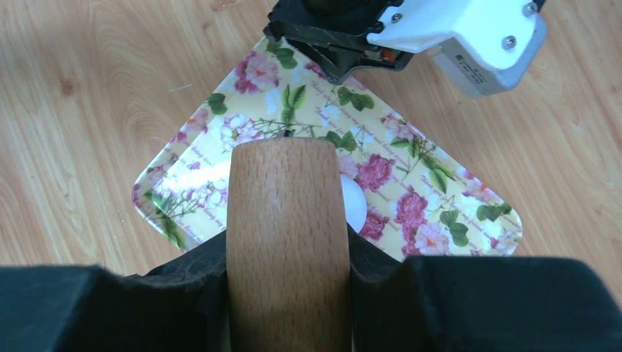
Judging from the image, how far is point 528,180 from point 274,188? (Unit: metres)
around 0.311 m
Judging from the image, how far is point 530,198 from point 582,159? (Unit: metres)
around 0.066 m
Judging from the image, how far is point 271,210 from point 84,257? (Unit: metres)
around 0.283 m
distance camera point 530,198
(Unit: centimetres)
around 29.9 cm
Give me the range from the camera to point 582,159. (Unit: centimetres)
around 30.4 cm
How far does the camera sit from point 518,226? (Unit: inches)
around 11.4 in
